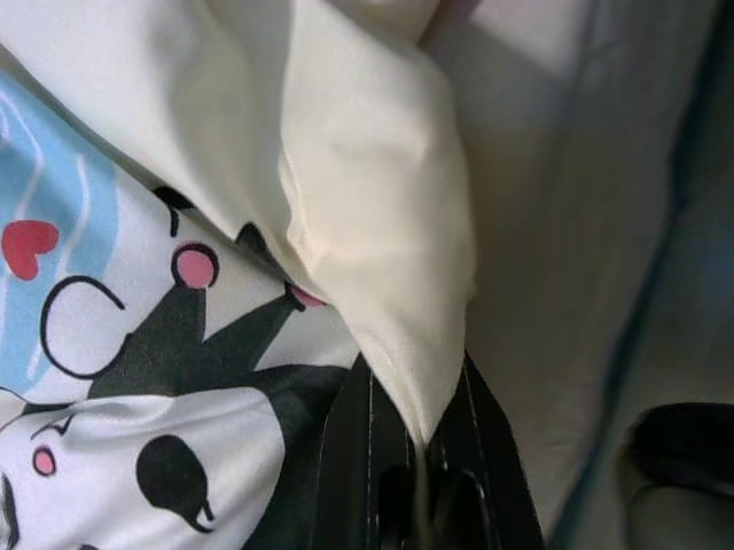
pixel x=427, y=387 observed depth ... 7 centimetres
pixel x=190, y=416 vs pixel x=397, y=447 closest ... Pixel x=397, y=447
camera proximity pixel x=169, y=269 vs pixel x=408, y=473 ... Pixel x=408, y=473
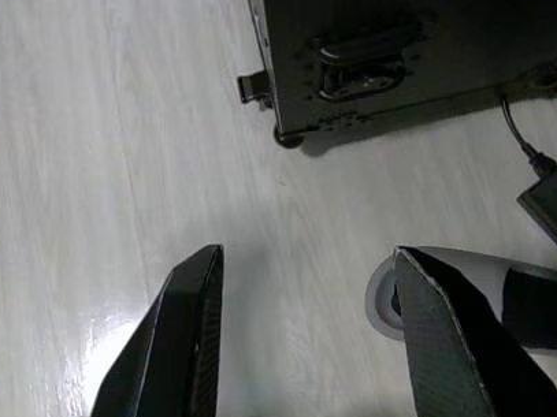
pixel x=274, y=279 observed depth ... 70 centimetres
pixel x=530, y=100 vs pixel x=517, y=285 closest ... Pixel x=517, y=285
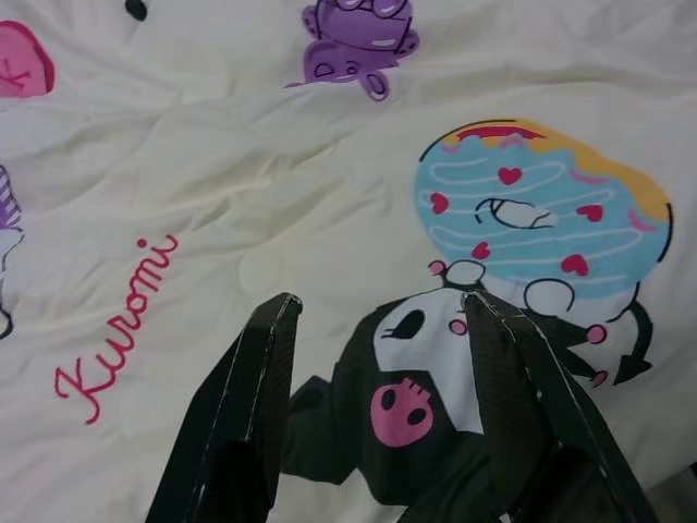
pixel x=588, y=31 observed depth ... 30 centimetres
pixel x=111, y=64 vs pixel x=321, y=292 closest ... Pixel x=321, y=292
